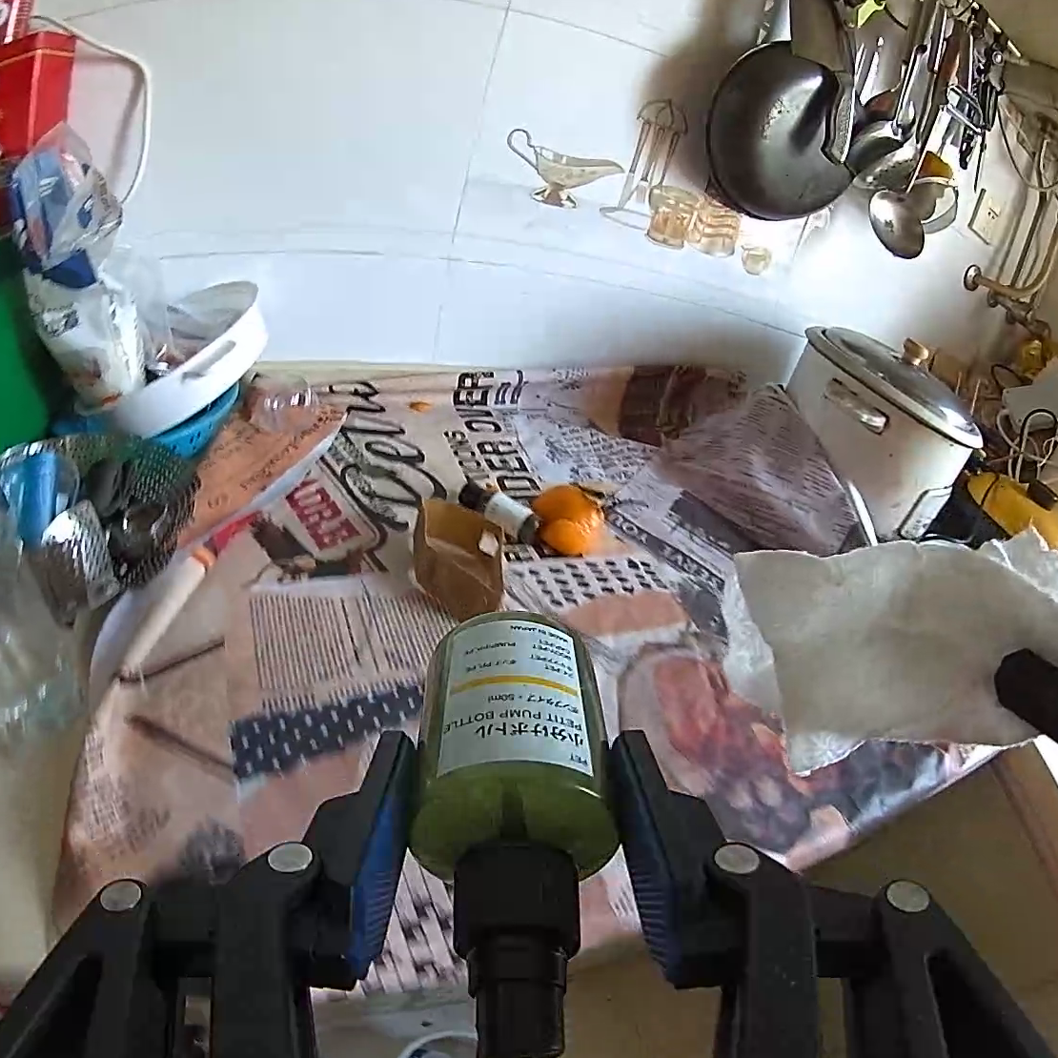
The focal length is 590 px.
Question: Is the white label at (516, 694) narrow enough for the fingers, given they open to 13 millimetres?
[A] Yes
[B] No
Answer: [B] No

Question: Relative to the white label at (516, 694), how far left/right, up/down and forward/back is the small green pump bottle at (511, 819), using the camera's directions?
[A] 1 millimetre left; 20 millimetres down; 13 millimetres back
[B] 1 millimetre left; 20 millimetres up; 13 millimetres back
Answer: [A] 1 millimetre left; 20 millimetres down; 13 millimetres back

